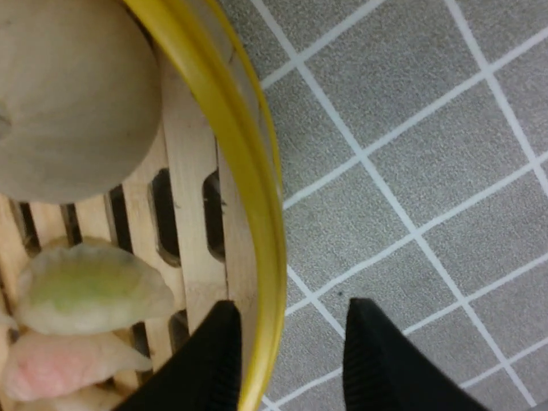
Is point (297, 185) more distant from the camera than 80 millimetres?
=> Yes.
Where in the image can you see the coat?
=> No coat visible.
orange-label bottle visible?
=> No.
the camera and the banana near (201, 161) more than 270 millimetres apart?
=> Can't see any banana.
